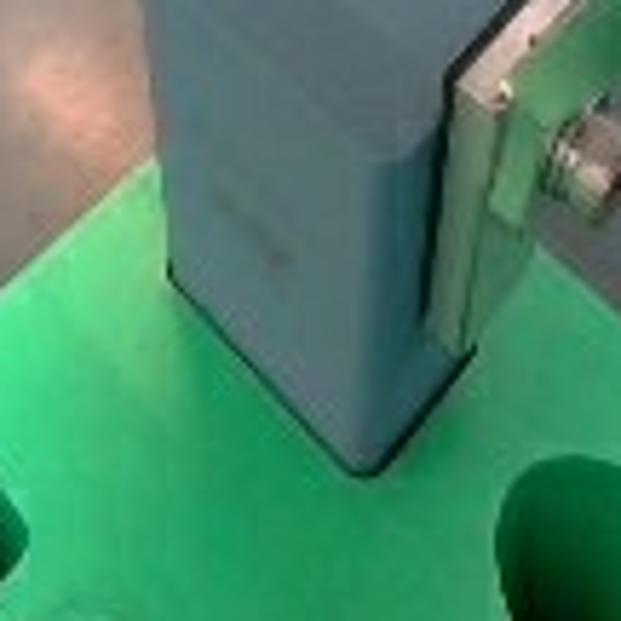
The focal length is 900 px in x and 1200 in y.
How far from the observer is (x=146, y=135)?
0.257 metres

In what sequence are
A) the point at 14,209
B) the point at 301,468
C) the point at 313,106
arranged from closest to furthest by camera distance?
the point at 313,106 < the point at 301,468 < the point at 14,209

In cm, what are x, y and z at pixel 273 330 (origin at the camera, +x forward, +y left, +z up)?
(14.9, 0.6, -0.3)

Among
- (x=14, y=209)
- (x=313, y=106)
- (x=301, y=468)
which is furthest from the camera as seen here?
(x=14, y=209)

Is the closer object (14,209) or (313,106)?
(313,106)

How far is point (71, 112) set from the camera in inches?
10.22

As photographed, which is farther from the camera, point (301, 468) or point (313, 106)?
point (301, 468)

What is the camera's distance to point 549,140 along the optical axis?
0.363 ft

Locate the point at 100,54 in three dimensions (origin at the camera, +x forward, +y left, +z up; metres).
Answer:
(0.272, 0.064, 0.058)

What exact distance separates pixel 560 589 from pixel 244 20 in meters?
0.113

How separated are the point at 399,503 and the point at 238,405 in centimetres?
3.1

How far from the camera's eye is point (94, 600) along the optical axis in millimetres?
139

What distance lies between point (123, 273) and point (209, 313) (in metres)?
0.019

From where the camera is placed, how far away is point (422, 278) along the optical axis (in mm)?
133

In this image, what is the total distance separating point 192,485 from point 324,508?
2.2cm

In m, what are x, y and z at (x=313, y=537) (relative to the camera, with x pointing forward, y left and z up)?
(0.146, 0.000, -0.028)

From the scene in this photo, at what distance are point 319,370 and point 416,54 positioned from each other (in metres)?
0.042

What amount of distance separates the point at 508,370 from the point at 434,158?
5.6cm

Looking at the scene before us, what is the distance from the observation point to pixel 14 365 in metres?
0.158

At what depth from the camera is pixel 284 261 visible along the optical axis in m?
0.137

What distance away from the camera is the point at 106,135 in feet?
0.839

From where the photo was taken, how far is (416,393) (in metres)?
0.151
